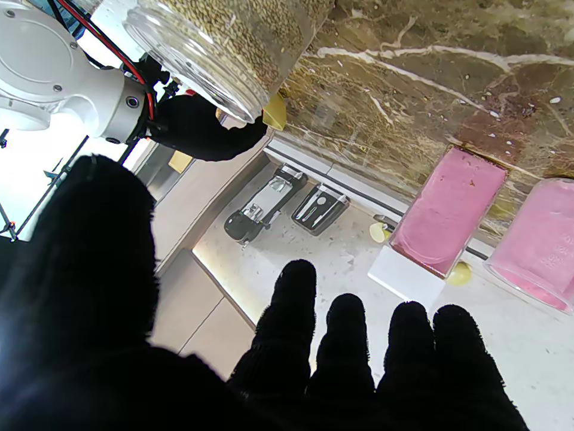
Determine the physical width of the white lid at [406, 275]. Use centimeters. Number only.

2.9

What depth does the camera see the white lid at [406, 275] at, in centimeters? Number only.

26.3

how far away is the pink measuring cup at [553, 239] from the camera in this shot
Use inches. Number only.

8.4

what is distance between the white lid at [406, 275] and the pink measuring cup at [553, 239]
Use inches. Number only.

4.0

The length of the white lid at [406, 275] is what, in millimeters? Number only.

56

